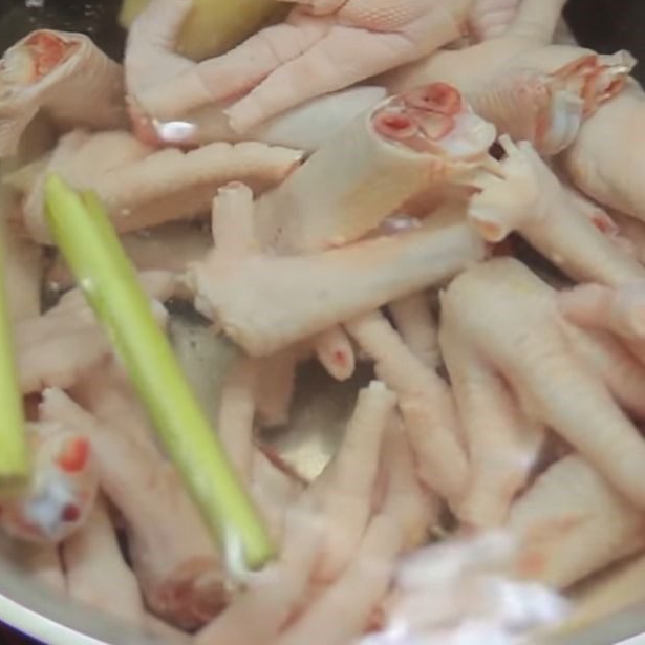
Looking at this photo, what's the depth of the chicken claw seen at (306, 43)? Reply in plain English. By my estimate, the chicken claw seen at (306, 43) is 47.5 cm from the camera.
Estimate the distance between the camera and the surface at (356, 460). Reply in plain English. Measured from the camera, the surface at (356, 460) is 41.5 cm away.
Give an estimate of the distance between the sliced lemongrass piece seen at (155, 373) and the chicken claw seen at (306, 43). Reply in plain English. Taking depth into account, the sliced lemongrass piece seen at (155, 373) and the chicken claw seen at (306, 43) are 10.8 cm apart.
does the surface at (77, 360) sit further than 90 cm away from the lens
Write 1 for yes and 0 for no. 0
Work out how far the surface at (356, 460) is from the surface at (153, 88). Reply in plain English. The direct distance between the surface at (356, 460) and the surface at (153, 88) works out to 10.7 cm.
